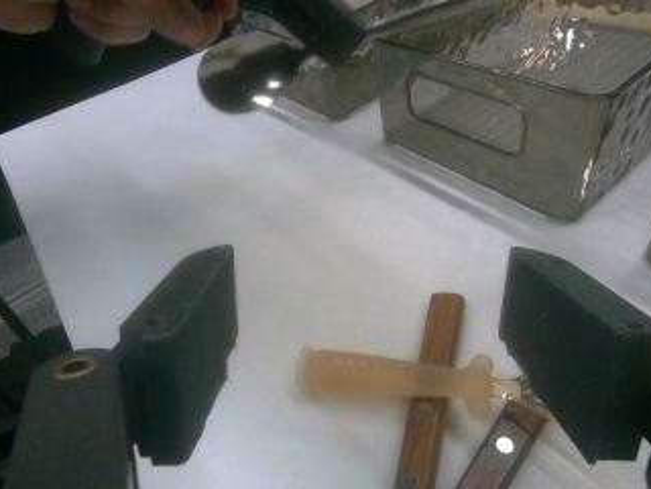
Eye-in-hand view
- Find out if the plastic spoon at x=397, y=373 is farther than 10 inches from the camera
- no
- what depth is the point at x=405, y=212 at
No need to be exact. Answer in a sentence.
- The photo places the point at x=405, y=212 at a depth of 11 inches.
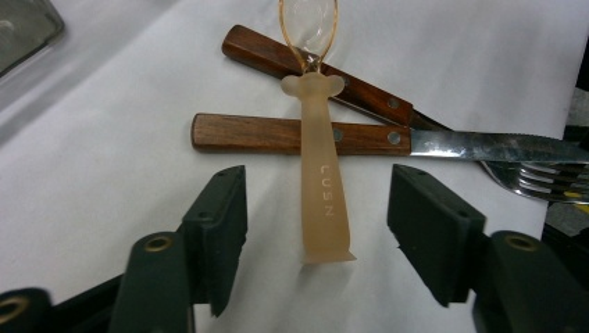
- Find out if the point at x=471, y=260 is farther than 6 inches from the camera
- no
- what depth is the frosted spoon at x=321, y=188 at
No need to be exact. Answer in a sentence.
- The photo places the frosted spoon at x=321, y=188 at a depth of 4 inches.
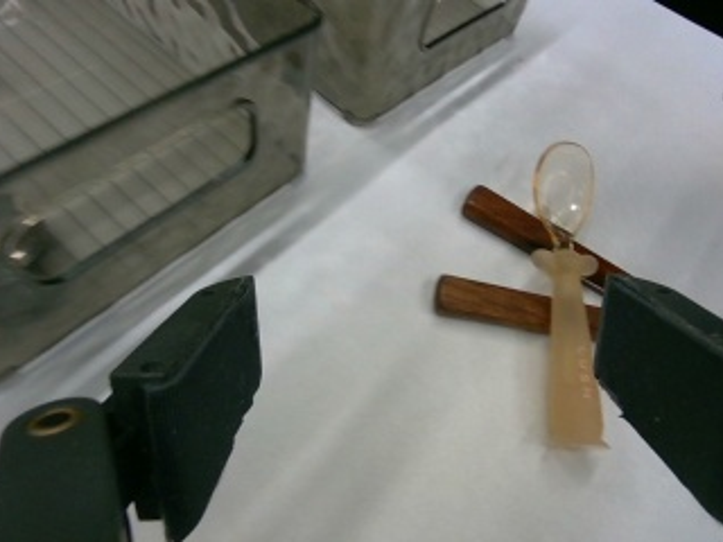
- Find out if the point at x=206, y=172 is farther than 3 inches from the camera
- yes
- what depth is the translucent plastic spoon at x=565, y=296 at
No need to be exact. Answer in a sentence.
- The photo places the translucent plastic spoon at x=565, y=296 at a depth of 7 inches.
